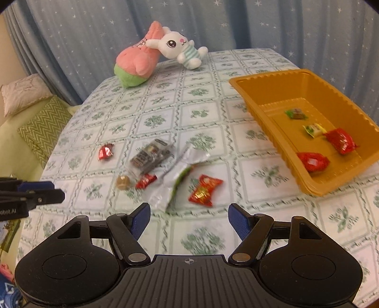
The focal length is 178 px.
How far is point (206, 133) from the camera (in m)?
0.32
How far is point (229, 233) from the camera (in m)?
0.20
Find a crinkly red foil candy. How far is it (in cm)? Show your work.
Location: (205, 190)
Endpoints: (199, 204), (212, 177)
Apparent size = √((212 - 199)² + (204 - 177)²) = 30 px
True size ≈ 4.2 cm
Distance = focal length × true size / apparent size = 178 × 4.2 / 30 = 24.9 cm
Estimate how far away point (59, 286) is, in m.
0.03
